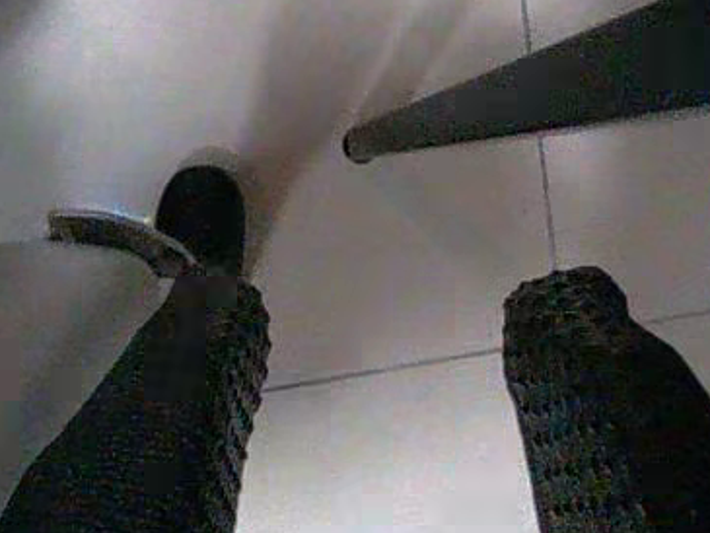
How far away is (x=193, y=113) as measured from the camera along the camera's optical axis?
1.920ft

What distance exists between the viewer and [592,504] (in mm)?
73

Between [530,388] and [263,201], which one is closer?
[530,388]

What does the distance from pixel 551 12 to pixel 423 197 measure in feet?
0.57

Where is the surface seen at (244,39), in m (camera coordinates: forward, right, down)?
(0.582, -0.083, -0.170)

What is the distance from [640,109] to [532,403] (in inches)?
3.87

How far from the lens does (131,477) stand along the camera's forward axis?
0.06 metres

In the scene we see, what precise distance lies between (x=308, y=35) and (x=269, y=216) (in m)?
0.14

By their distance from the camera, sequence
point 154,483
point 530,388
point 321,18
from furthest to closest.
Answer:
point 321,18, point 530,388, point 154,483

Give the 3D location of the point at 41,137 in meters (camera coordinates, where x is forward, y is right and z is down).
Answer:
(0.575, -0.233, -0.096)

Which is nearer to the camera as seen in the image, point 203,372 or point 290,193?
point 203,372

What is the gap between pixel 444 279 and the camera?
61.8 cm

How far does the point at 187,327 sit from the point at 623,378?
0.04m

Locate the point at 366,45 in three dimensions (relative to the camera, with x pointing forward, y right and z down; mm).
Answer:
(593, 9, -168)

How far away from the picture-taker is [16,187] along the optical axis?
57.7 centimetres

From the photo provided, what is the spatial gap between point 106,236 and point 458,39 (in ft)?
1.24

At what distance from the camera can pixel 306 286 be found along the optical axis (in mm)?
608

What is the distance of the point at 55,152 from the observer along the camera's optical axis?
57.7 centimetres

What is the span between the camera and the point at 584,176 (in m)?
0.62

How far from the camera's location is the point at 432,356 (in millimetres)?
622

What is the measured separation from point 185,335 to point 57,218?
0.26 metres

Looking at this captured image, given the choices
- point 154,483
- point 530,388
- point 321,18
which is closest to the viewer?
point 154,483
